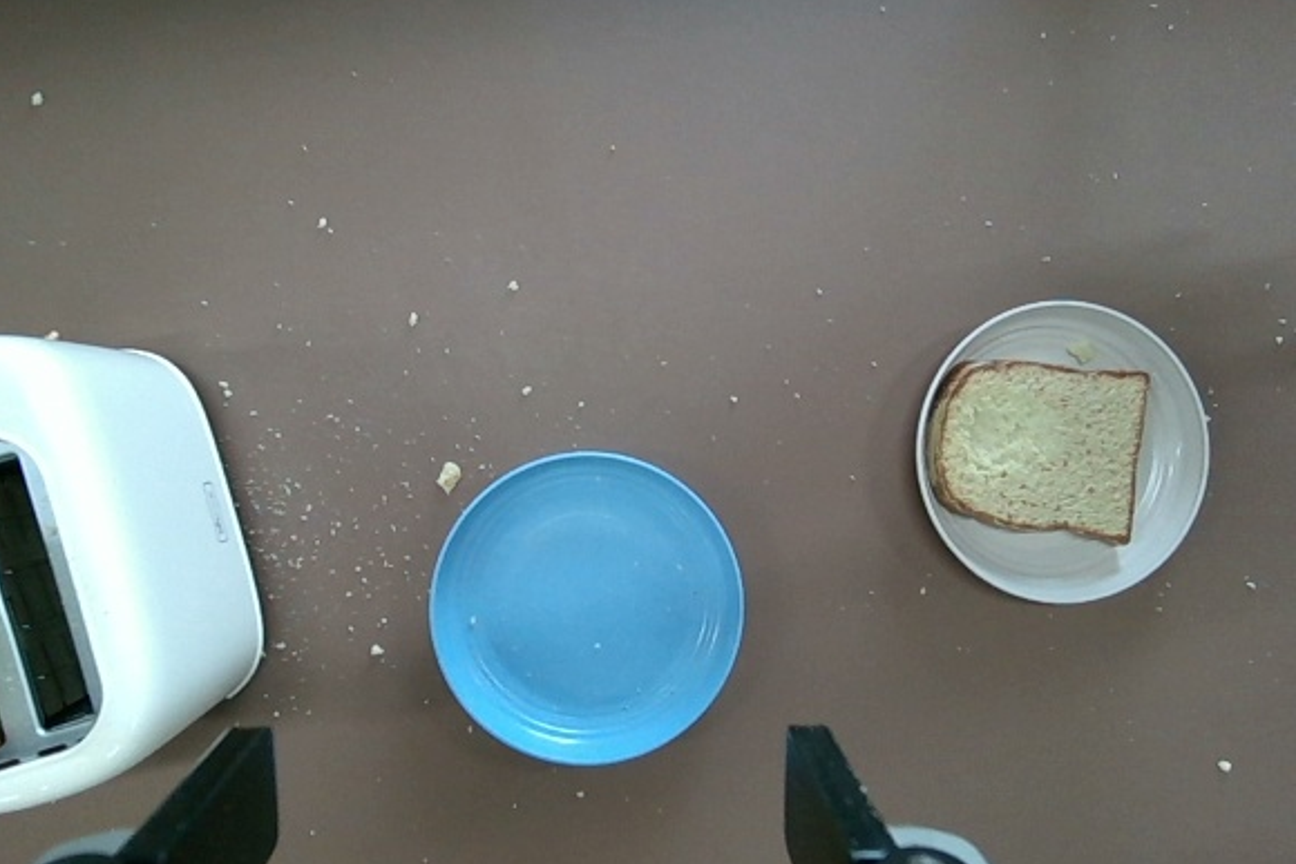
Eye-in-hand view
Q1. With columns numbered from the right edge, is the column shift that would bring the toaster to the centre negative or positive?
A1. Negative.

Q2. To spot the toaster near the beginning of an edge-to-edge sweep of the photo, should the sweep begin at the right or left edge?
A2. Left.

